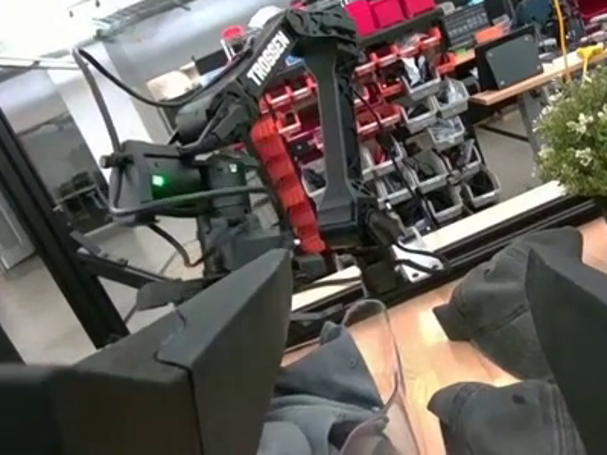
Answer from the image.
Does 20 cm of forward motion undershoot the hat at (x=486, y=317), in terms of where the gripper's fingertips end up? Yes.
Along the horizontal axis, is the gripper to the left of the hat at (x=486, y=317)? Yes.
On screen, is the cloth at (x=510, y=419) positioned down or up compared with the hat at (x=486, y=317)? Down.
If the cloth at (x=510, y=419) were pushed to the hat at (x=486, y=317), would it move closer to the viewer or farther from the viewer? Farther.
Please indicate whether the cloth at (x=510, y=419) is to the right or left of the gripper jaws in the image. Right.
